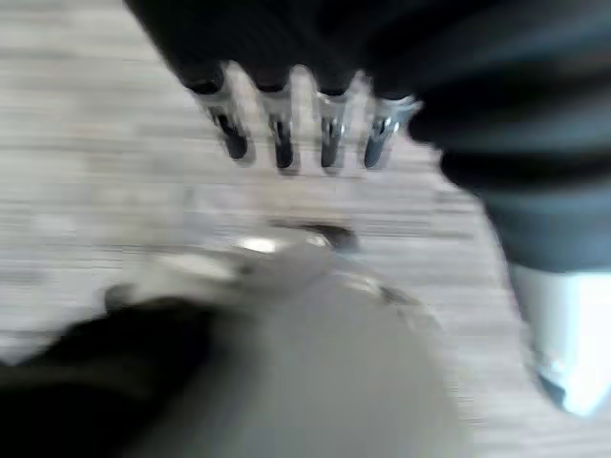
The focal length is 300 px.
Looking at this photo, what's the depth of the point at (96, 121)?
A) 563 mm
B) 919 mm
A) 563 mm
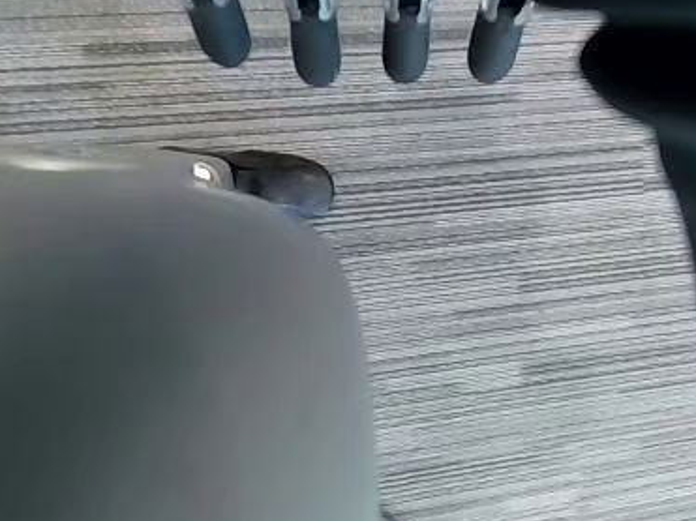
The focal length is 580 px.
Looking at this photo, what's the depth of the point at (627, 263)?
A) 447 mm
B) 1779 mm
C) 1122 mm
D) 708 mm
D) 708 mm
